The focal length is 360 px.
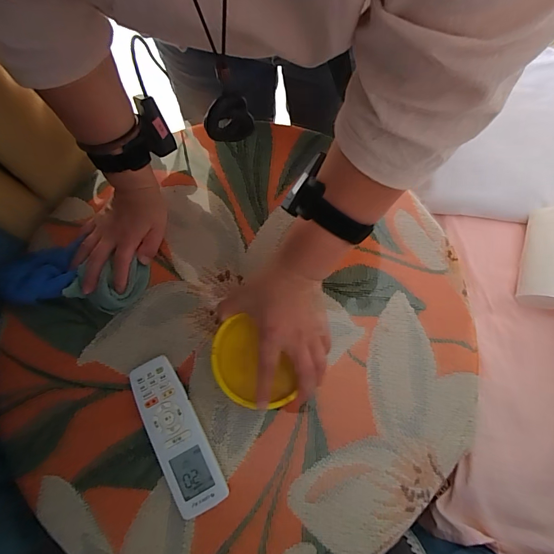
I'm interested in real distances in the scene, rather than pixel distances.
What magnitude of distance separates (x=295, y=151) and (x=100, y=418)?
41.4 cm

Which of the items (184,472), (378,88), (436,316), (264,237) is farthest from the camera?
(264,237)

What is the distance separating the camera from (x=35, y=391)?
0.416 metres

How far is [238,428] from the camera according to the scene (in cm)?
39.1

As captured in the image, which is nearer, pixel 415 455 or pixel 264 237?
pixel 415 455

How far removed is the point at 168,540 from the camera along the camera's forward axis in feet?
1.185

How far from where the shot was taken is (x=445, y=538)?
0.387 m

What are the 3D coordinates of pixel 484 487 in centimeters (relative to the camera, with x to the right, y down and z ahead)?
(22.3, 22.7, 38.6)

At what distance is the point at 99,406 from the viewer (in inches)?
15.92

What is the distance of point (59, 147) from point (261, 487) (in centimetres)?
46.3

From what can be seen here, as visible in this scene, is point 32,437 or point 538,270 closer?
point 32,437

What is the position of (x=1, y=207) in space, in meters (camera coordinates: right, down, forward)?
(-0.312, -0.079, 0.405)

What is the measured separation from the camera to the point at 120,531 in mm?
365

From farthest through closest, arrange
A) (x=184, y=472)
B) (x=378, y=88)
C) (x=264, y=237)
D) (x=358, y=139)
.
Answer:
(x=264, y=237)
(x=184, y=472)
(x=358, y=139)
(x=378, y=88)

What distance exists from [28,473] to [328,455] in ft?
1.042

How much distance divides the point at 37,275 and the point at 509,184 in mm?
638

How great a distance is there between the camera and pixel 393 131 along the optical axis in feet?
0.845

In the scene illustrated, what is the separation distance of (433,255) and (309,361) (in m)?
0.217

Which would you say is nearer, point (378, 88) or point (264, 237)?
point (378, 88)

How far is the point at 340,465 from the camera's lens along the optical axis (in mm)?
377

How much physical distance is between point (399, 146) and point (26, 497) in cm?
49.5

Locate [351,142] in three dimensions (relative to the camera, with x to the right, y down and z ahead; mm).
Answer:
(58, -105, 279)

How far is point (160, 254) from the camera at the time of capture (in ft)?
1.508
